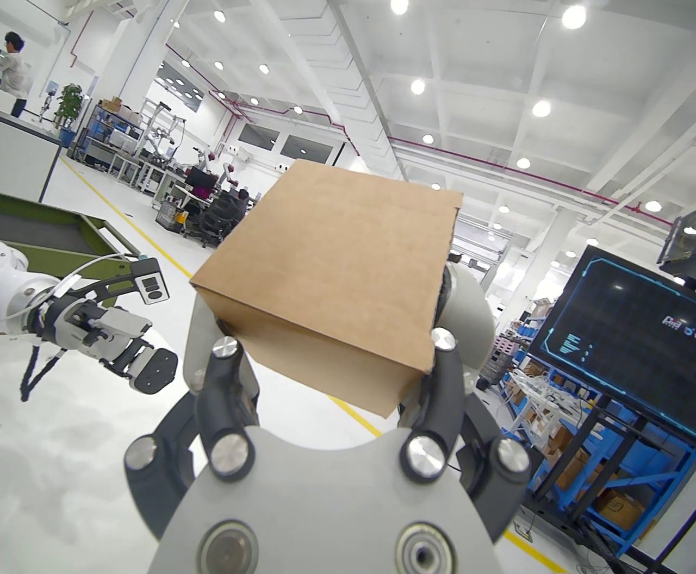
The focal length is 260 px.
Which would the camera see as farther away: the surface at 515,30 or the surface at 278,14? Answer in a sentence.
Between the surface at 515,30 and the surface at 278,14, the object deeper in the scene is the surface at 278,14.
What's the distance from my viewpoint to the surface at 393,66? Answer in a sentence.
The distance between the lens and the surface at 393,66 is 423 centimeters.
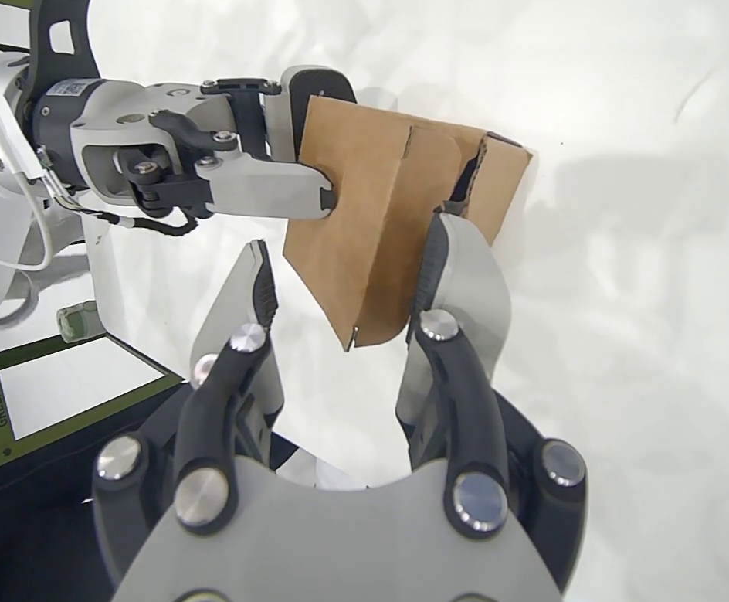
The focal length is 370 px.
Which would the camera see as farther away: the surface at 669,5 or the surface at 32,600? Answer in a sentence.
Between the surface at 669,5 and the surface at 32,600, the object deeper in the scene is the surface at 32,600.
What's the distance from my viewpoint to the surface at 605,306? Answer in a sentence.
The distance between the lens and the surface at 605,306 is 19 centimeters.
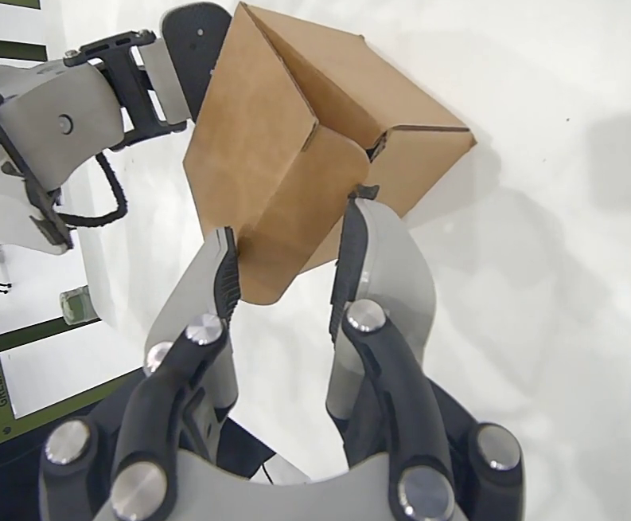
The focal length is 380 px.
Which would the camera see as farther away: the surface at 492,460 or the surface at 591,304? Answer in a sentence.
Between the surface at 492,460 and the surface at 591,304, the object deeper in the scene is the surface at 591,304.
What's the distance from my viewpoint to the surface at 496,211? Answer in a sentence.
The distance between the lens and the surface at 496,211 is 17 centimeters.
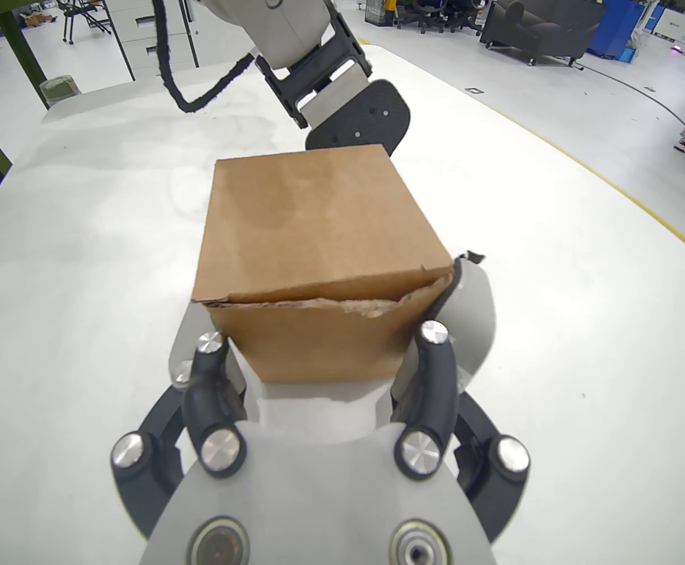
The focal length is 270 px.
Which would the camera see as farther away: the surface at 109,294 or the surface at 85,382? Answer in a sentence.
Between the surface at 109,294 and the surface at 85,382, the object deeper in the scene is the surface at 109,294.
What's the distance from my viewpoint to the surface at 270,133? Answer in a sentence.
The distance between the lens and the surface at 270,133 is 29 centimeters.
